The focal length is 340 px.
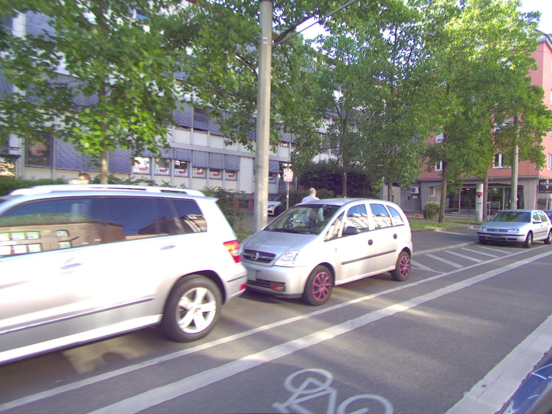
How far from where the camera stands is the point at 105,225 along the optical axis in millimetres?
3238

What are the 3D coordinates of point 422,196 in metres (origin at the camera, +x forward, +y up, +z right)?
(39.63, 1.15, 16.80)

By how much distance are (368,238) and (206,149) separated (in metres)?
21.5

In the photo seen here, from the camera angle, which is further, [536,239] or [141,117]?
[536,239]

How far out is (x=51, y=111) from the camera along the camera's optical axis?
8744 millimetres

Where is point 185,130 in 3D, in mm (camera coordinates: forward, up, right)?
(24877, 5411, -6611)

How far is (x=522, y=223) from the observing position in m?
13.2

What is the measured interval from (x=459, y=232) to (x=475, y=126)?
6.80m

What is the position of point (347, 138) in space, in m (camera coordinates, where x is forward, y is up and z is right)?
(20.23, 3.89, 4.20)

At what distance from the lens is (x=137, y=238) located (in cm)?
337

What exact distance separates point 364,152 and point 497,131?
1716 cm

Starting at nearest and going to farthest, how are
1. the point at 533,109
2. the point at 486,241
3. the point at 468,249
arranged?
the point at 468,249 < the point at 486,241 < the point at 533,109

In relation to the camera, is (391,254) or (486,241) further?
(486,241)

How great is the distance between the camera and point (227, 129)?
31.5ft

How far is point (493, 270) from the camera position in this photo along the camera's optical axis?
314 inches

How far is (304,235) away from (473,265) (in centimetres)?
565

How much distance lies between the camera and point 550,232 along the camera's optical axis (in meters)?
14.6

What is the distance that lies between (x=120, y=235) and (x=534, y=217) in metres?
15.7

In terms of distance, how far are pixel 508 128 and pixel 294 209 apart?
24.8 meters

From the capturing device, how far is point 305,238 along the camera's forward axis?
5.19m

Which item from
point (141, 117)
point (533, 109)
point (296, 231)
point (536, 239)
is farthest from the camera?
point (533, 109)

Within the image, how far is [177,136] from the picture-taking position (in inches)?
962

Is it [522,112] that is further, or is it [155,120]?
[522,112]
